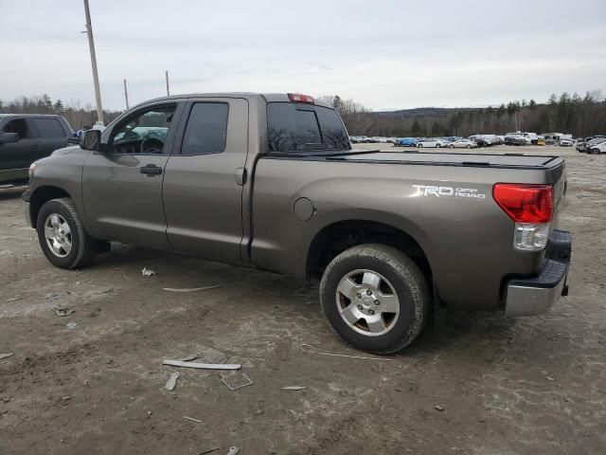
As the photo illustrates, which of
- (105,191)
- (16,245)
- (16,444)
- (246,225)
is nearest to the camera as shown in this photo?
(16,444)

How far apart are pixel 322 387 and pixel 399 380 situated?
0.52 metres

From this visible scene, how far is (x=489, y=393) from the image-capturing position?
121 inches

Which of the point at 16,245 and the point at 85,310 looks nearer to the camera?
the point at 85,310

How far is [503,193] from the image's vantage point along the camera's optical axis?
291 cm

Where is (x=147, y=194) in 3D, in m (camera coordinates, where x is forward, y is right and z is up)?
(4.61, -1.46, 0.31)

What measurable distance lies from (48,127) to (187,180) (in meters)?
9.01

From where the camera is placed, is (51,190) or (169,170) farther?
(51,190)

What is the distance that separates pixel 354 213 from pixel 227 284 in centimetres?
217

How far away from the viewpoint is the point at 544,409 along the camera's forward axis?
9.50 ft

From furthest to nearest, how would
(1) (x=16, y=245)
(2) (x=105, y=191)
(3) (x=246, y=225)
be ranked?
(1) (x=16, y=245) > (2) (x=105, y=191) > (3) (x=246, y=225)

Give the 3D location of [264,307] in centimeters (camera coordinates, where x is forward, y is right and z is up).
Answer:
(452, -35, -74)

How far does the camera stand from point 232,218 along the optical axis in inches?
161

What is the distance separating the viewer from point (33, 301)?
15.2ft

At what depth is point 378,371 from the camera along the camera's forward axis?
11.0 feet

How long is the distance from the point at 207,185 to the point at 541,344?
2946 millimetres

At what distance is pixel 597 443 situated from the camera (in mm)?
2584

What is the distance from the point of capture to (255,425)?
2.75m

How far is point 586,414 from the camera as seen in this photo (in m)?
2.84

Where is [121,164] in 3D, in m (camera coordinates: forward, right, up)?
(4.82, -1.78, 0.62)

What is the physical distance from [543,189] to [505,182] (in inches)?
8.3

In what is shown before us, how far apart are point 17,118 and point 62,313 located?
28.3 feet
